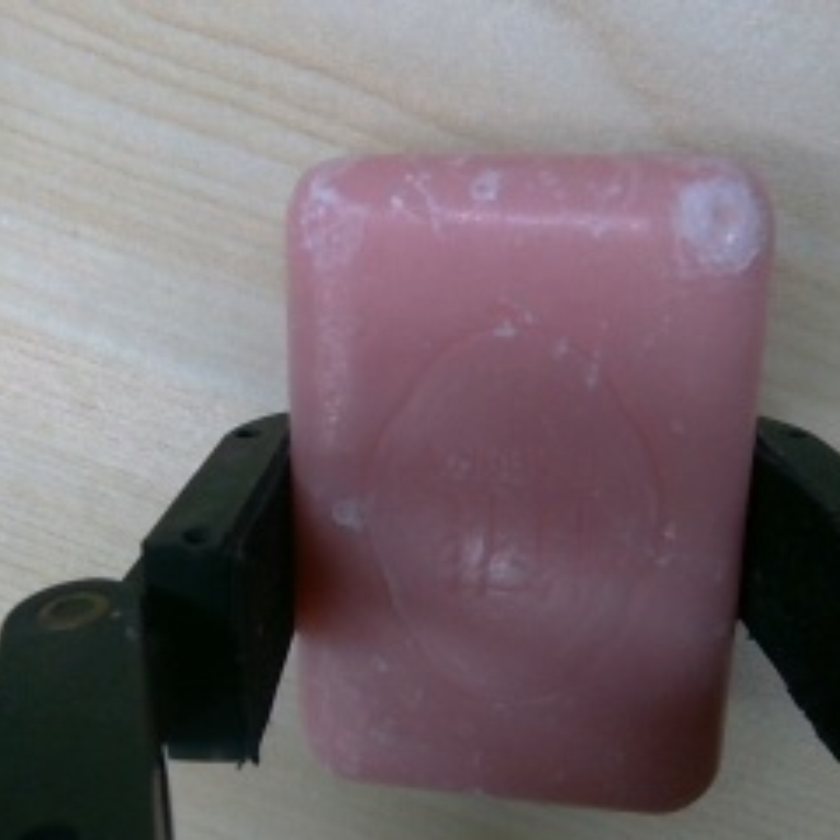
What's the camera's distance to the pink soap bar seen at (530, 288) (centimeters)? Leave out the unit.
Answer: 7.1
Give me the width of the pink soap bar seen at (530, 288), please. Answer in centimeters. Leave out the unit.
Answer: 4.5
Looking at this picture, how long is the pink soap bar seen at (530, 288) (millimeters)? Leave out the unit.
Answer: 67
